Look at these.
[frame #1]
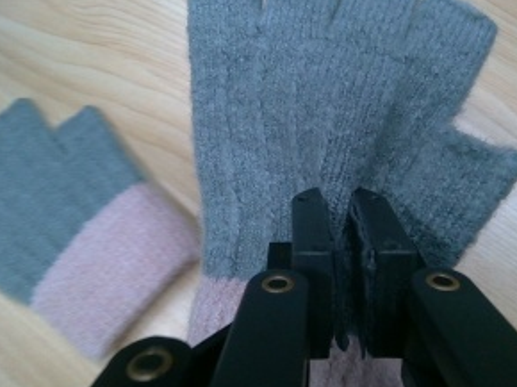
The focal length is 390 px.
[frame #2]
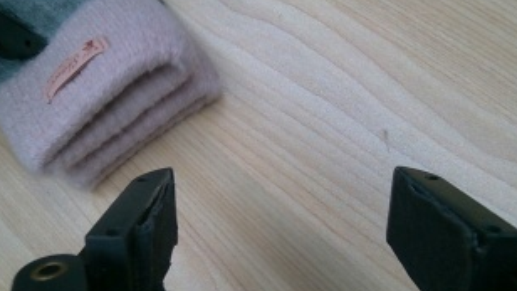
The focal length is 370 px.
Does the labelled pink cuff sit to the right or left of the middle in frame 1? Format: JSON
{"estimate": "left"}
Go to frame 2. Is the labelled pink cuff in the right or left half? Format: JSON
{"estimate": "left"}
